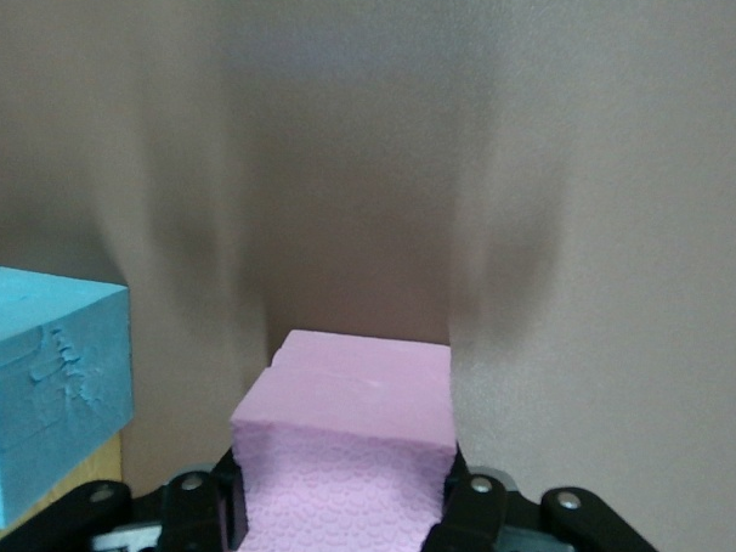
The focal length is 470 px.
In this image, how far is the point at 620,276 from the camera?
158 mm

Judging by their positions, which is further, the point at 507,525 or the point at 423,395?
the point at 423,395

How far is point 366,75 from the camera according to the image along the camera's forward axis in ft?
0.504

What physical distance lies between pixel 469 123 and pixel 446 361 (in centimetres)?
8.0

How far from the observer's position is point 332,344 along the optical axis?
16.6cm

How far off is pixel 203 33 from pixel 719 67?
163mm

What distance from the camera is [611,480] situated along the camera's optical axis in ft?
0.581

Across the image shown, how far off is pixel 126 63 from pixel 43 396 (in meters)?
0.113

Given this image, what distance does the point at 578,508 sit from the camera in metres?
0.101

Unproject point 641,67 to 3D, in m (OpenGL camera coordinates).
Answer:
(0.084, 0.064, -0.142)

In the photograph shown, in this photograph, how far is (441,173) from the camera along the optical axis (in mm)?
158

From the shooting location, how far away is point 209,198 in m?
0.171

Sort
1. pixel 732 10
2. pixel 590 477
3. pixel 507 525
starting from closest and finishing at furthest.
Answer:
pixel 507 525
pixel 732 10
pixel 590 477

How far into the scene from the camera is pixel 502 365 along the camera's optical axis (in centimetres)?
17.2

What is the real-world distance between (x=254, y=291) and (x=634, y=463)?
6.22 inches

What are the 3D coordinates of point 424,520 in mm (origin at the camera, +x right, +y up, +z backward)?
(15, -63, -121)

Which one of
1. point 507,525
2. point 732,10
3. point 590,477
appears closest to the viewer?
point 507,525

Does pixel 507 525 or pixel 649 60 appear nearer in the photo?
pixel 507 525

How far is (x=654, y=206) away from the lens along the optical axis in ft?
0.496

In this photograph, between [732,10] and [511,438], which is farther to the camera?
[511,438]

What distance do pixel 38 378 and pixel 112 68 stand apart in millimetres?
106

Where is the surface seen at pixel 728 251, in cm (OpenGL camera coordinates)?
(11.9, 0.8, -15.1)

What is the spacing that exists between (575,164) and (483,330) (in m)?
0.064
